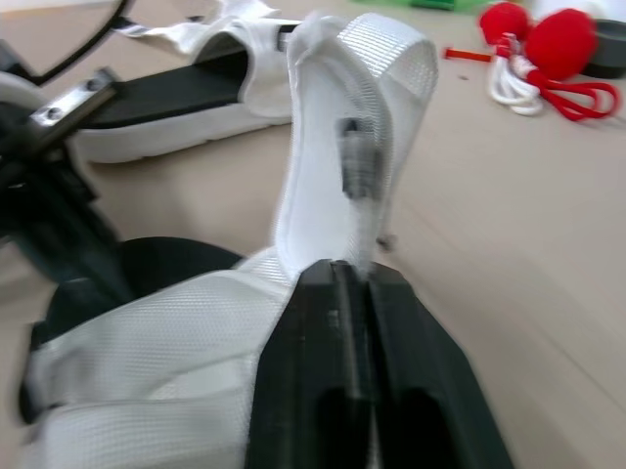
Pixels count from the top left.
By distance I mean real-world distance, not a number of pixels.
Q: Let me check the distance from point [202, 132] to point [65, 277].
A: 14.1 centimeters
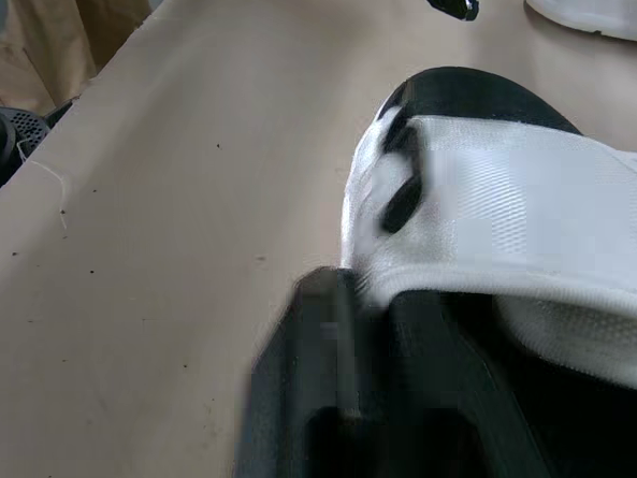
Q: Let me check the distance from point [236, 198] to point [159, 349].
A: 6.1 centimeters
